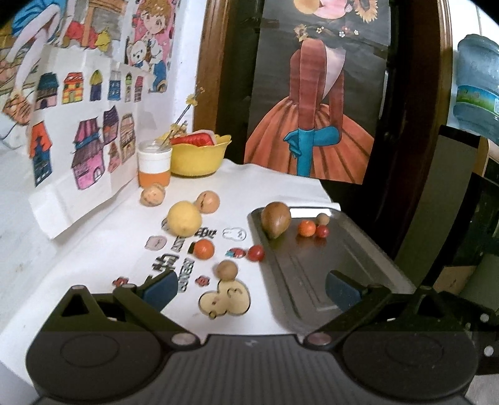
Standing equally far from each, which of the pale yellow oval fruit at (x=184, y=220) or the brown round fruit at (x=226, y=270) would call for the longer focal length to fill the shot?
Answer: the brown round fruit
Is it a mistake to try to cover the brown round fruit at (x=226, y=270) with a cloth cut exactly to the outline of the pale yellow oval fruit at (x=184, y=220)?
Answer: no
